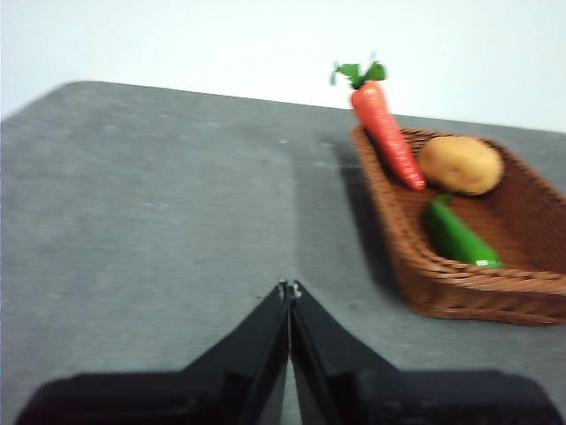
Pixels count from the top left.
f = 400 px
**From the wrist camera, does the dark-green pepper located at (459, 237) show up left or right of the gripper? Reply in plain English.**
Relative to my fingers, the dark-green pepper located at (459, 237) is on my right.

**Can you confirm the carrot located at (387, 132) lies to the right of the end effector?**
Yep.

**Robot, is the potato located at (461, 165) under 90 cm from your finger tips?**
Yep.

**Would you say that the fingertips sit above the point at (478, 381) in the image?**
Yep.

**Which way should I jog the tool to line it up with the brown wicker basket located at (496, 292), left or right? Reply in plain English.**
Aligning the TCP with the brown wicker basket located at (496, 292) requires a shift to the right.

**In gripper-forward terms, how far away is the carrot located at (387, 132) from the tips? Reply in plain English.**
The along-axis distance from the fingertips to the carrot located at (387, 132) works out to 14 in.

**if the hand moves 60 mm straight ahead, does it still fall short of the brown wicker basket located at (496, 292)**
Yep.

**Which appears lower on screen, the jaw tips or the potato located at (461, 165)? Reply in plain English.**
The jaw tips are lower in the picture.

